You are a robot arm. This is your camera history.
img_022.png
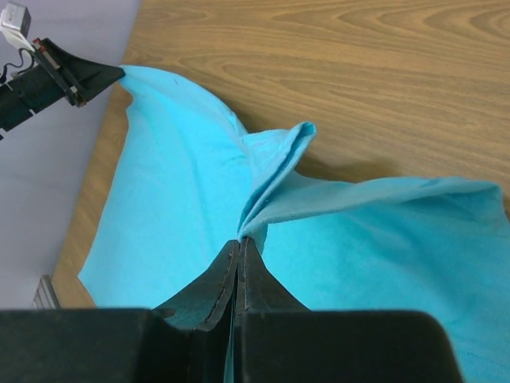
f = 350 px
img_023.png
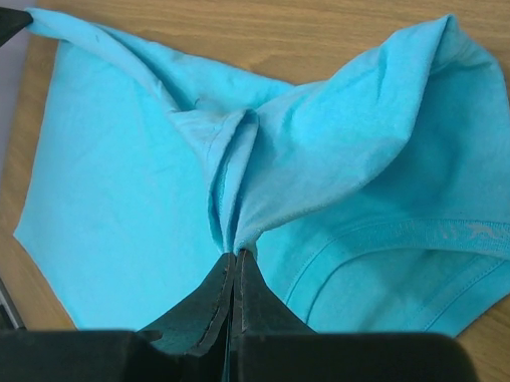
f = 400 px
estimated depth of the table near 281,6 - 30.7 cm
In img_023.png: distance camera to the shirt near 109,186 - 45.2 cm
